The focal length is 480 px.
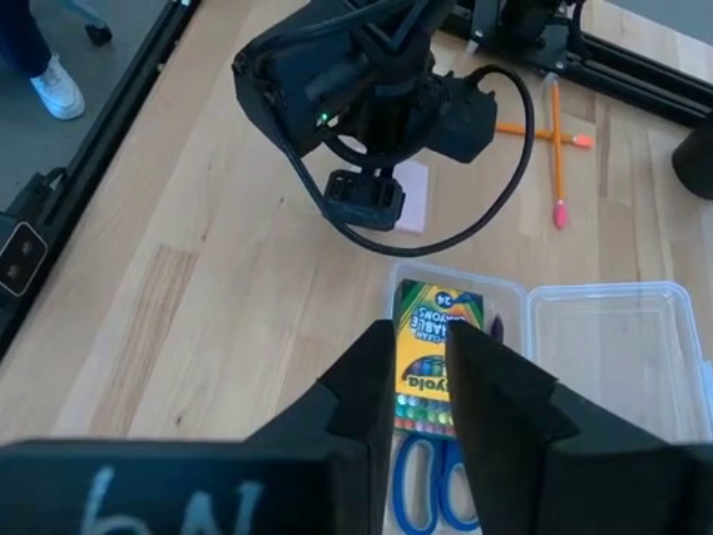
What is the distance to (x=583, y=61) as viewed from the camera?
0.60m

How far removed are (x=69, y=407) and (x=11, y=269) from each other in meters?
0.10

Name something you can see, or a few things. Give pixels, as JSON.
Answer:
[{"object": "green-yellow crayon box", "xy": [437, 335]}]

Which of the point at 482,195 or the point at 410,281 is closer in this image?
the point at 410,281

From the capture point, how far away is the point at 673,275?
0.52 m

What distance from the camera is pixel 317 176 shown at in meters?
0.46

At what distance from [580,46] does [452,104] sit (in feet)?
1.18

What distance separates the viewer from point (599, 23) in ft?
2.17

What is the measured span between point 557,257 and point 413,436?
0.805 ft

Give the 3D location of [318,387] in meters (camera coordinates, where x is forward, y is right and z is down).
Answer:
(0.074, -0.006, 0.018)

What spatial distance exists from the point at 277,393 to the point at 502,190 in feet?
1.02

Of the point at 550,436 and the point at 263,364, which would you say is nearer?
the point at 550,436

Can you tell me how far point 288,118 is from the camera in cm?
27.1

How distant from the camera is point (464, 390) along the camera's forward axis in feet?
0.29

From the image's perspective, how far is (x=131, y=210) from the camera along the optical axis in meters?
0.40

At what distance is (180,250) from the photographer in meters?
0.40

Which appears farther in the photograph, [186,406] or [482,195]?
[482,195]

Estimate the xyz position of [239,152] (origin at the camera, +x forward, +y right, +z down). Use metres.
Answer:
(0.447, -0.108, -0.107)
